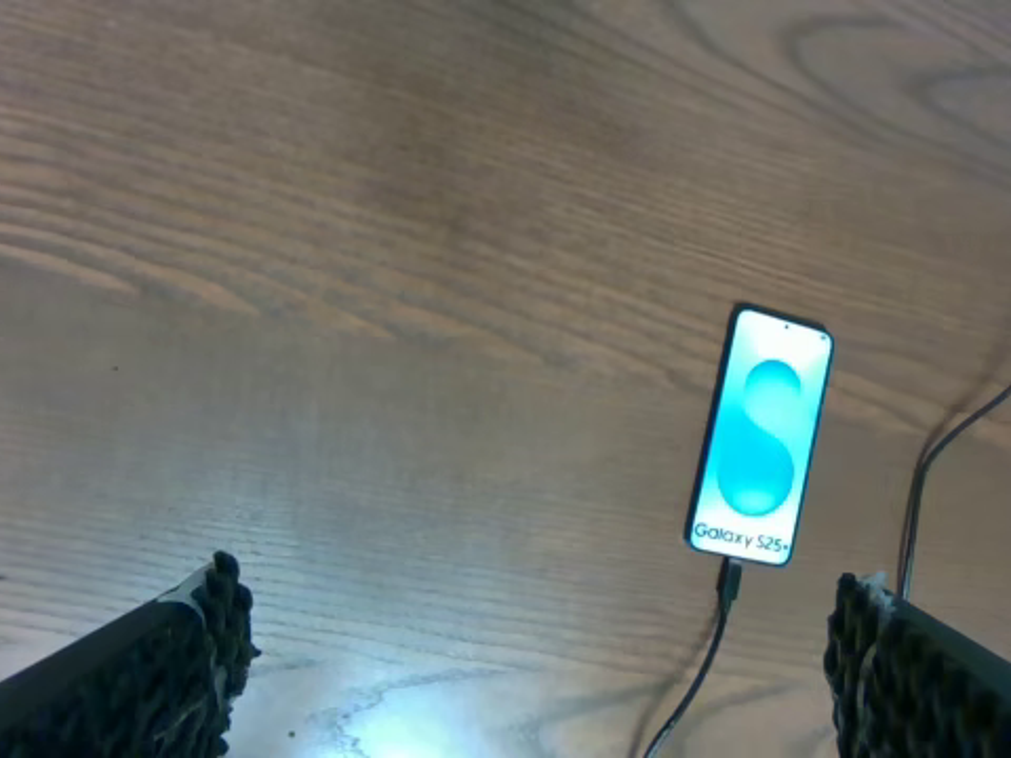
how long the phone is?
158 mm
